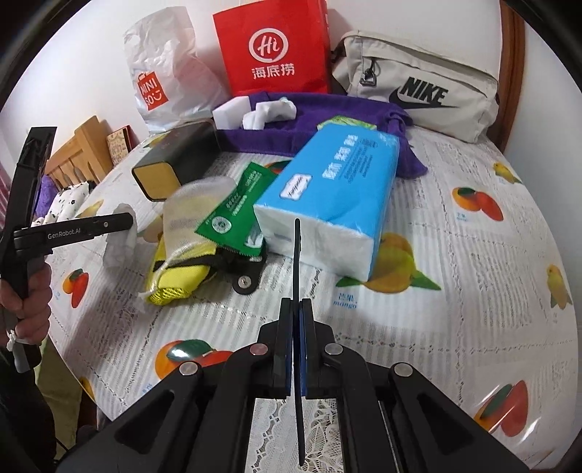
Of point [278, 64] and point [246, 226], point [278, 64] is higher.
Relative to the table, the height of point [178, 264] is 0.029 meters.
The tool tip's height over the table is 0.031 meters.
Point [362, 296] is 0.000 meters above the table.
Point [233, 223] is 0.028 meters above the table.
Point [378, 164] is 0.058 meters above the table.
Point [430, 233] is 0.000 meters above the table.
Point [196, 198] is 0.028 meters above the table.
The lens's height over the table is 0.155 meters.
